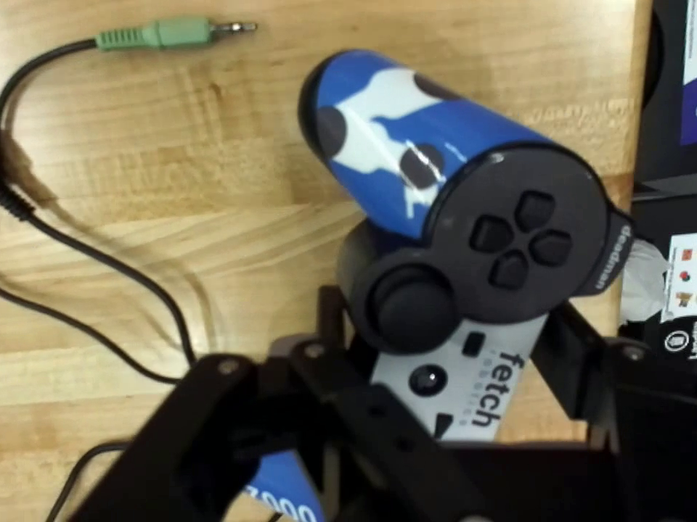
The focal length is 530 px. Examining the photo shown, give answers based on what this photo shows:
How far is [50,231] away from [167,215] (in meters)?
0.042

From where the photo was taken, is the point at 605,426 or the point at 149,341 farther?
the point at 149,341

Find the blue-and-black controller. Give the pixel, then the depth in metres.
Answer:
[496, 290], 0.131 metres

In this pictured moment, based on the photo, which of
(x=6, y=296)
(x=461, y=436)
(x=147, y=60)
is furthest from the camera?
(x=6, y=296)

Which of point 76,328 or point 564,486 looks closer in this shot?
point 564,486

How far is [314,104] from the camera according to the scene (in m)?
0.150

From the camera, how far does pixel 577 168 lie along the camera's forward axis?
122 millimetres

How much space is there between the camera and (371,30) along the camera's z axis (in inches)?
6.85

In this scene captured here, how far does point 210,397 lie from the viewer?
0.335 feet

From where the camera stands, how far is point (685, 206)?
0.690 meters

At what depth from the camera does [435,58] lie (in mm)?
177

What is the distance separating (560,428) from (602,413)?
138 millimetres

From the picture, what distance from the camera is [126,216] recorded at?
0.657 feet

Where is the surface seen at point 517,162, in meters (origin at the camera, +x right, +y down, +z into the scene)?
(0.038, -0.022, 0.120)

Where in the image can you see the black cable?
[97, 255]

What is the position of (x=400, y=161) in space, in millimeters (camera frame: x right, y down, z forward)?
(13, -24, 129)

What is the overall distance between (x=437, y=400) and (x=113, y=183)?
0.138m

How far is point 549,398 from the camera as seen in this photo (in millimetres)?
230
